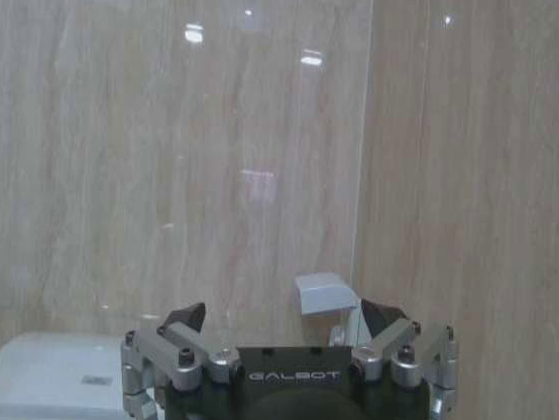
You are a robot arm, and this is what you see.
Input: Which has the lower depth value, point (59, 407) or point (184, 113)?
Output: Point (59, 407).
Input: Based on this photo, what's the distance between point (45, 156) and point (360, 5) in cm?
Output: Roughly 76.9 centimeters.
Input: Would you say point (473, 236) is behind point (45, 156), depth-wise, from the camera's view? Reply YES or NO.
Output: NO.
